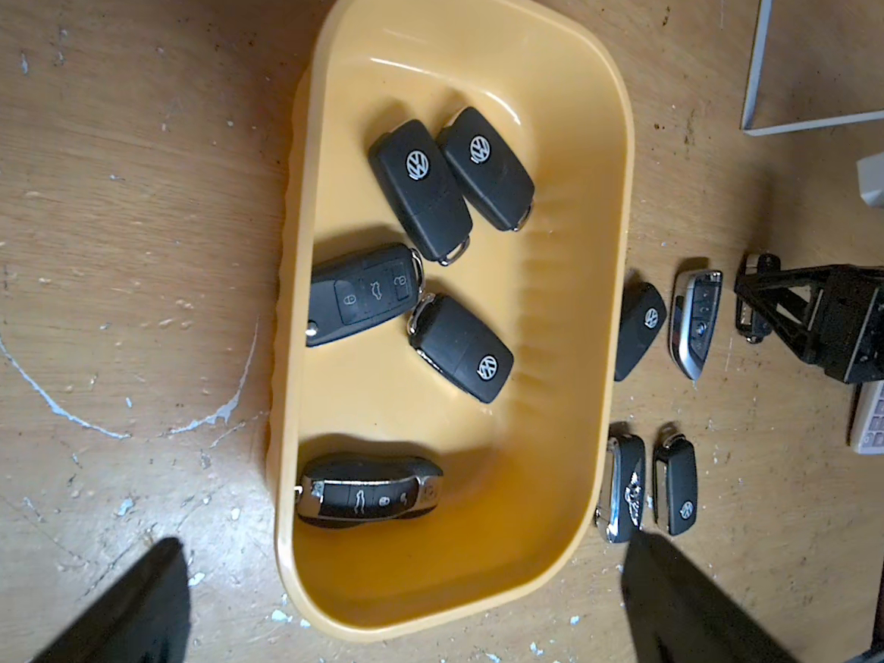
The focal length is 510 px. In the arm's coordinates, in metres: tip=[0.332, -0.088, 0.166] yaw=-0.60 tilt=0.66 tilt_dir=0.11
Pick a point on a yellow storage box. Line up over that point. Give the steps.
Yellow storage box: pixel (442, 47)
Spot straight below the gripper: (223, 373)
Gap right in the image ≈ 0.098 m
Gap up in the image ≈ 0.142 m
Image right, in the arm's axes = (cos(yaw), sin(yaw)) = (cos(-0.60), sin(-0.60)) = (0.825, -0.565)
Image up, in the arm's axes = (-sin(yaw), cos(yaw)) = (0.565, 0.825)
Move = gap right × image right + gap up × image up = 0.098 × (0.825, -0.565) + 0.142 × (0.565, 0.825) = (0.161, 0.062) m
Target = tip + move = (0.332, -0.088) + (0.161, 0.062) = (0.493, -0.026) m
Distance to move = √(0.161² + 0.062²) = 0.173 m
Lined up to begin with (within 0.02 m)? 0.173 ≥ 0.02, so no
